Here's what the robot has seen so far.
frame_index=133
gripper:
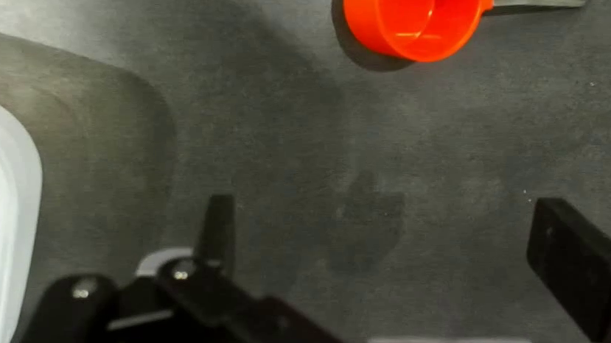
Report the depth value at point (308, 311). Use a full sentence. Looking through the camera, point (308, 311) is about 0.306 meters away.
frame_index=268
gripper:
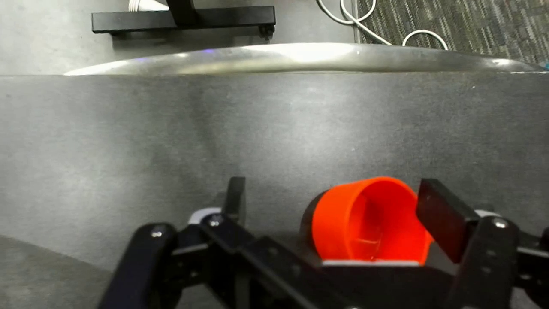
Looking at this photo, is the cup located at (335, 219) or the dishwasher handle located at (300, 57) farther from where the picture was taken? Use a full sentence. Measured from the camera, the farther of the cup located at (335, 219) and the dishwasher handle located at (300, 57) is the dishwasher handle.
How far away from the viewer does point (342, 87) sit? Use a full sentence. Along the camera's viewing axis, point (342, 87) is 0.202 meters out.
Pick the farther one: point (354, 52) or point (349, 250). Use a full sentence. In terms of distance to the camera, between point (354, 52) and point (349, 250) the larger belongs to point (354, 52).
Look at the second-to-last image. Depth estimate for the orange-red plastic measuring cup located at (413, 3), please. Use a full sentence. In camera coordinates, the orange-red plastic measuring cup located at (413, 3) has a depth of 0.259 meters.
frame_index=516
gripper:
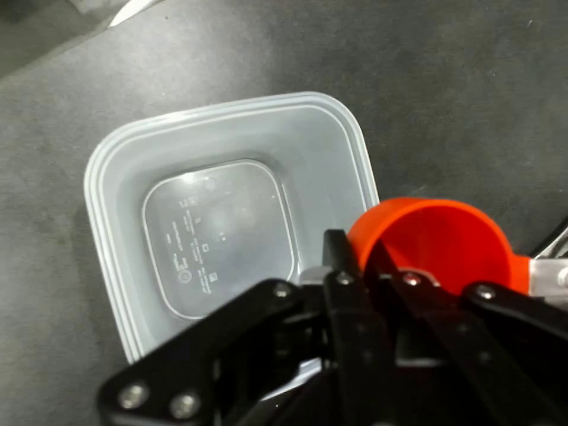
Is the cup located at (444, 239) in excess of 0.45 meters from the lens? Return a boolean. False
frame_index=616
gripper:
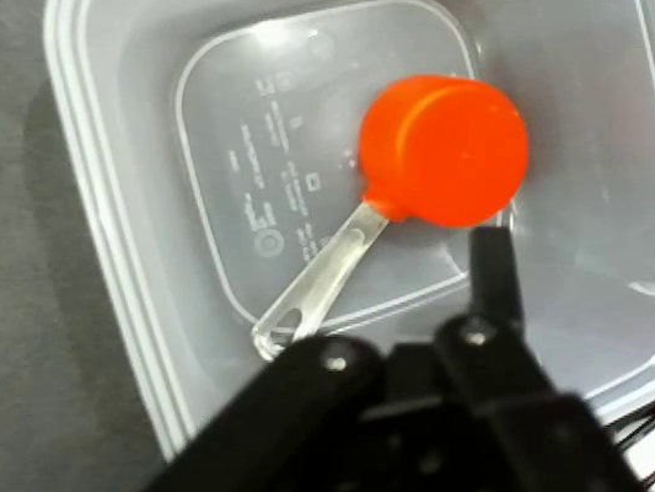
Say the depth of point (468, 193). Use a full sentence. Point (468, 193) has a depth from the camera of 0.299 meters.
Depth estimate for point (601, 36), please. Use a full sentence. As far as I can tell, point (601, 36) is 0.271 meters from the camera.
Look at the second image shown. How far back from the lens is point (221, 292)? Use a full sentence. In camera coordinates, point (221, 292) has a depth of 0.108 meters.
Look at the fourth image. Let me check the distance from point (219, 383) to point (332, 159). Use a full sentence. Measured in 3D, the distance from point (219, 383) to point (332, 159) is 0.092 meters.
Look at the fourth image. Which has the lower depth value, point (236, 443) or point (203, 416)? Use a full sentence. Checking point (236, 443) against point (203, 416), the one with less depth is point (236, 443).
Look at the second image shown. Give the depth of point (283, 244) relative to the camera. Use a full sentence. As far as I can tell, point (283, 244) is 0.187 meters from the camera.
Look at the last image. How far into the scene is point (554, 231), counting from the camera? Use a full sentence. In camera coordinates, point (554, 231) has a depth of 0.328 meters.
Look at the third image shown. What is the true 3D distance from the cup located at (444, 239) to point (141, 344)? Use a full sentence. The real-world distance between the cup located at (444, 239) and point (141, 344) is approximately 0.162 meters.
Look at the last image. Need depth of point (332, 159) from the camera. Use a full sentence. The picture puts point (332, 159) at a depth of 0.327 meters.
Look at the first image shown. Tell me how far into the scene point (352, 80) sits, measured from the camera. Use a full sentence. The camera is separated from point (352, 80) by 0.270 meters.
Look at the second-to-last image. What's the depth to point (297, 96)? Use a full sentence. Point (297, 96) sits 0.270 meters from the camera.
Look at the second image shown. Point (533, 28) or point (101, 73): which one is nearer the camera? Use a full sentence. Of point (533, 28) and point (101, 73), the lower depth value goes to point (101, 73).
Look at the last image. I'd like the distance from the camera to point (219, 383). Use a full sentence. Point (219, 383) sits 0.280 meters from the camera.
